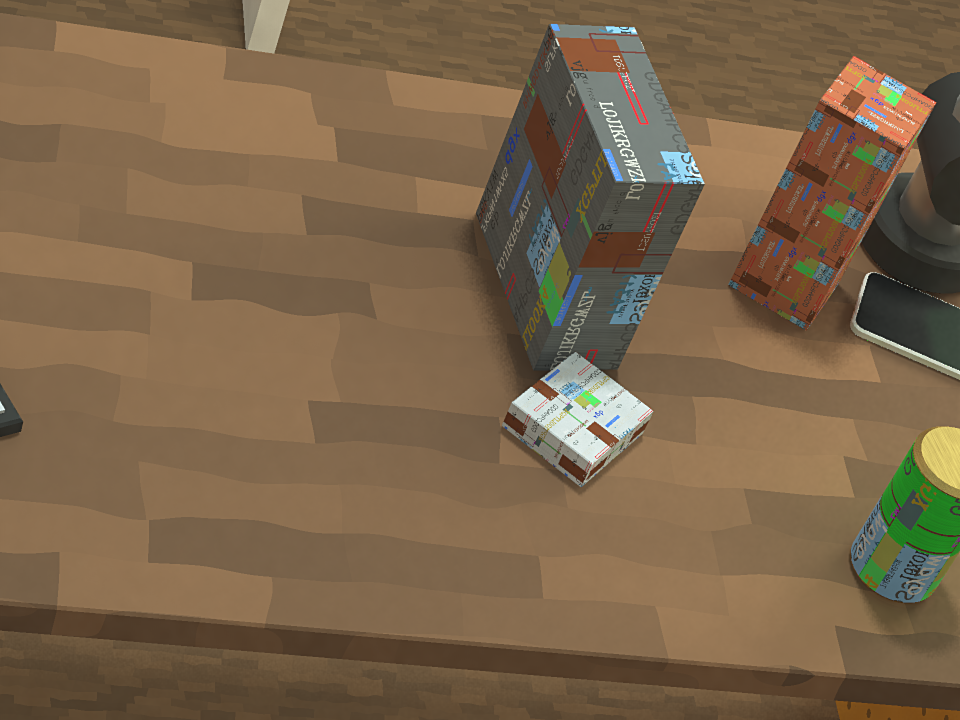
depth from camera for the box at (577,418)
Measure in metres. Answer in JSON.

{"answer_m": 1.8}

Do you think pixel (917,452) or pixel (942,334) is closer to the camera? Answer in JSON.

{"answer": "pixel (917,452)"}

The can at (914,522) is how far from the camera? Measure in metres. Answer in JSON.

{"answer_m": 1.8}

